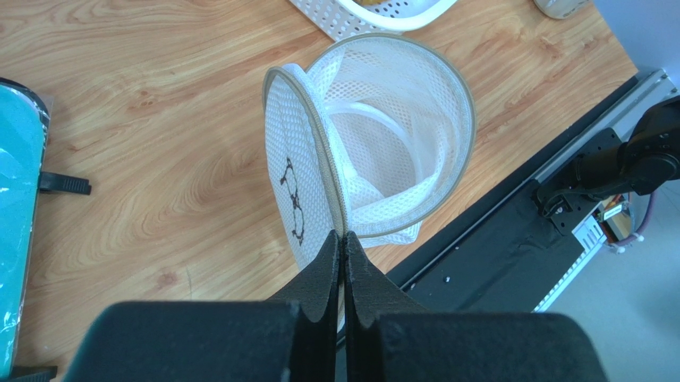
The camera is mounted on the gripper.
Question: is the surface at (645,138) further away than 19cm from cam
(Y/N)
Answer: Y

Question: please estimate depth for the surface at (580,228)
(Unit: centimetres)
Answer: 45.6

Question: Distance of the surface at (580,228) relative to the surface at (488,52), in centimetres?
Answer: 27.1

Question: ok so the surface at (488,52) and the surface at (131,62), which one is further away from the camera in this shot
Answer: surface at (488,52)

